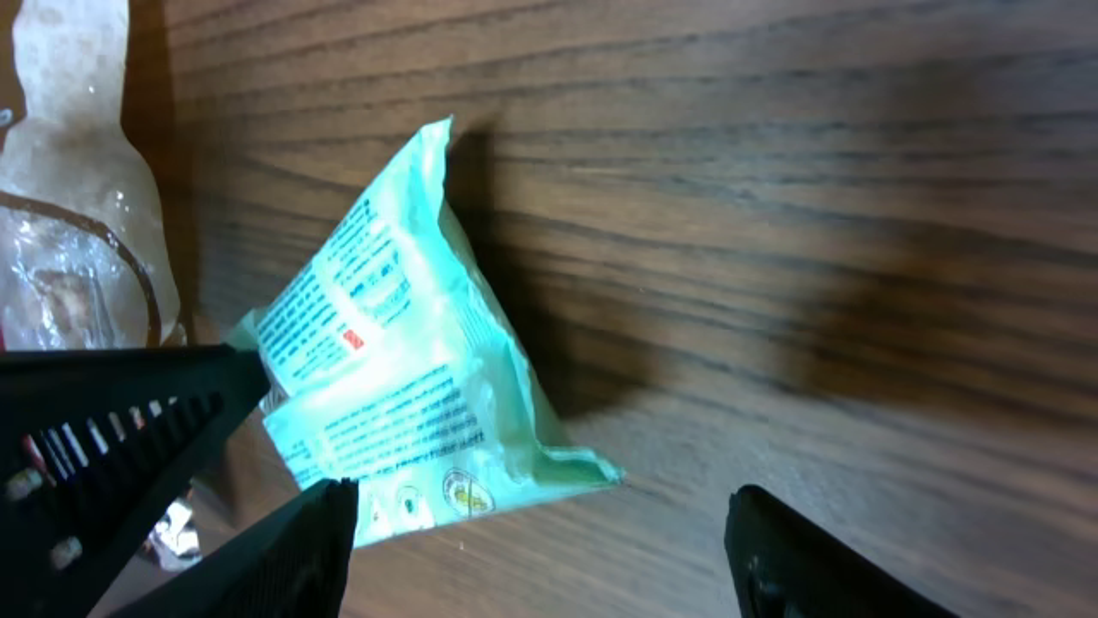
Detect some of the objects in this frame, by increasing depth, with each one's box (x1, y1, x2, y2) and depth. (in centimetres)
1. light green plastic packet: [230, 118, 623, 546], 12.5 cm
2. clear plastic bag: [0, 0, 180, 350], 18.9 cm

